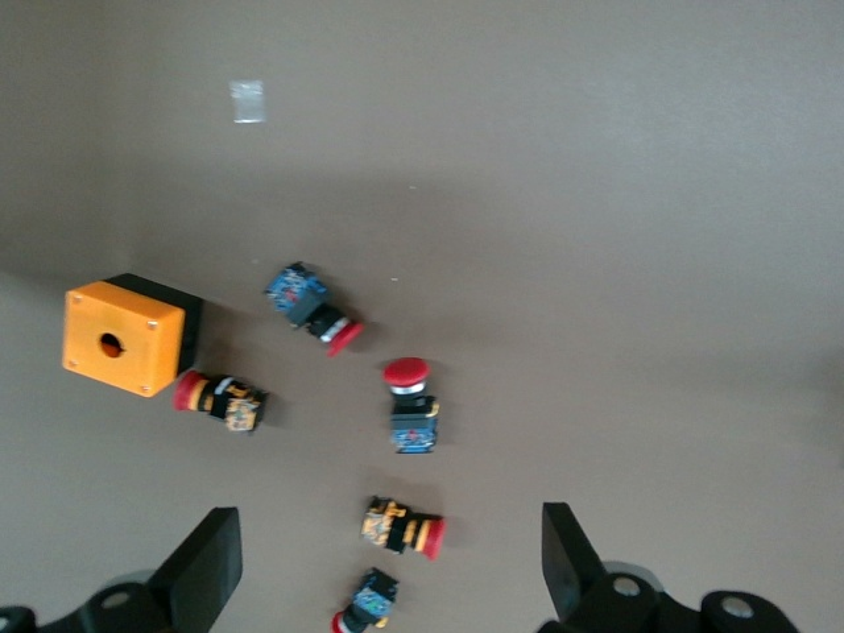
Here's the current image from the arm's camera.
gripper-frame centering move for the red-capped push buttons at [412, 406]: 0.2 centimeters left / 3.3 centimeters down
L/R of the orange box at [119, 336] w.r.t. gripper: left
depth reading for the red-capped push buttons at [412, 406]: 43.5 centimeters
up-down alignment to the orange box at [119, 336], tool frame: 2.9 centimeters up
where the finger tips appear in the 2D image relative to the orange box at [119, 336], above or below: below
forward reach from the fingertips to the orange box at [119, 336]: 24.2 centimeters
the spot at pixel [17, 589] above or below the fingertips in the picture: below
